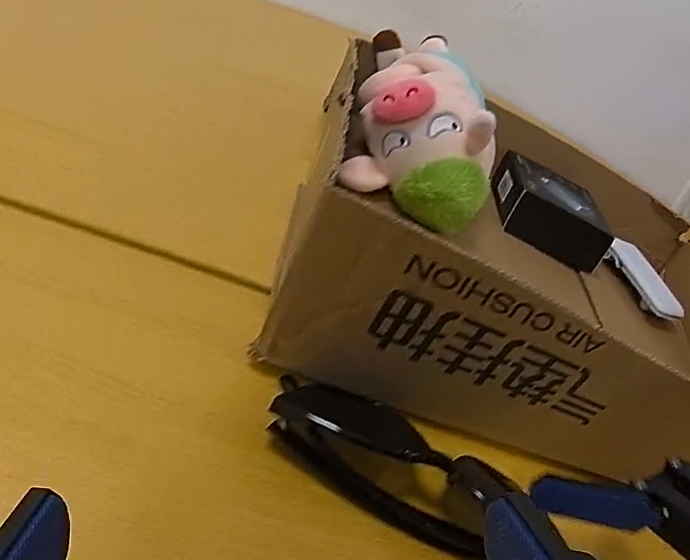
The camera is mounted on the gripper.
Quick one: depth of the sunglasses located at (355, 438)? about 20.2 centimeters
Which one's further back, the pink pig plush located at (416, 131) or point (314, 521)? the pink pig plush located at (416, 131)
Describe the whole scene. A cardboard box with upside-down printing sits on a yellowish wooden surface near a pale wall, holding a pink pig plush with a green top, a small black box and a white object. A pair of black-framed sunglasses lies in front of it. Dark blue gripper tips show along the bottom of the view.
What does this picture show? It shows a pig plush and a few small items on an upside-down cardboard box, with dark glasses lying in front of it.
How far does the camera sit from the small black box located at (548, 210)? about 43.7 centimeters
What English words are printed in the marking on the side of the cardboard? AIR CUSHION
